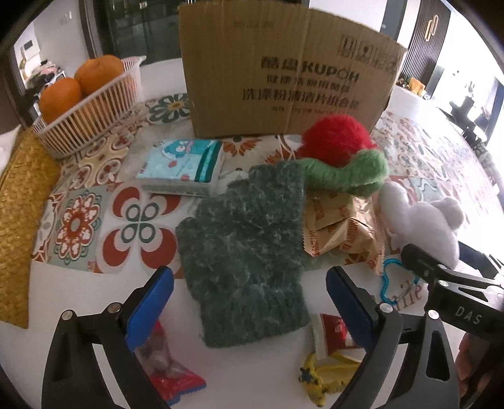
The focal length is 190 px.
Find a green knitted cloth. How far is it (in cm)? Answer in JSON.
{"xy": [240, 249], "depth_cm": 12.0}
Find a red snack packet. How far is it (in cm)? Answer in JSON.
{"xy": [331, 335], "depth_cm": 10.5}
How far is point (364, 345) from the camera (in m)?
0.058
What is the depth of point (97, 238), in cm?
14.3
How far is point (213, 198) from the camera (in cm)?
13.8
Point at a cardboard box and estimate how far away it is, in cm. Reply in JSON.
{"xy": [266, 67], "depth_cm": 13.4}
